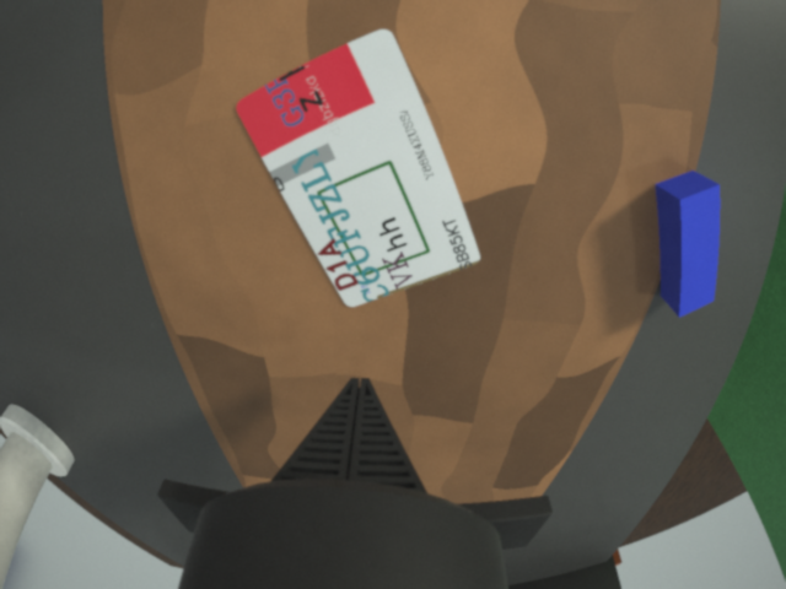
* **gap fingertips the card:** 7 cm.
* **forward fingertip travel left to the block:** 1 cm.
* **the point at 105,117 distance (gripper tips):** 14 cm.
